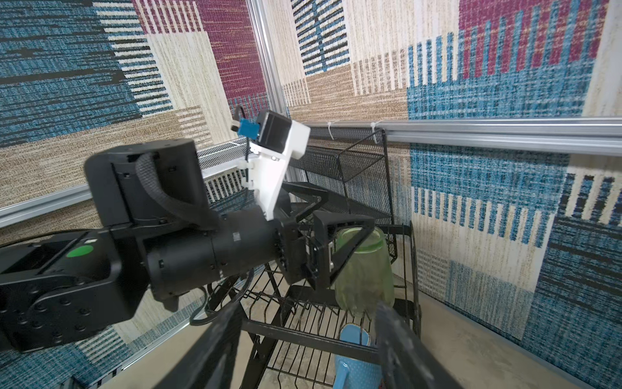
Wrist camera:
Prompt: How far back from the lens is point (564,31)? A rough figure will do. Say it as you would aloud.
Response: twenty-five centimetres

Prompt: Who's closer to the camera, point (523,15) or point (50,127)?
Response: point (523,15)

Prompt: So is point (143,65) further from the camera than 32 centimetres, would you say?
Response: yes

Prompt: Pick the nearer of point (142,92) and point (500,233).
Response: point (500,233)

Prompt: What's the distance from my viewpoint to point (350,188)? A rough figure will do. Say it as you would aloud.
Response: sixty-three centimetres

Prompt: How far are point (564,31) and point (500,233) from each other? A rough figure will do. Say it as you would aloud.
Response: twenty-eight centimetres

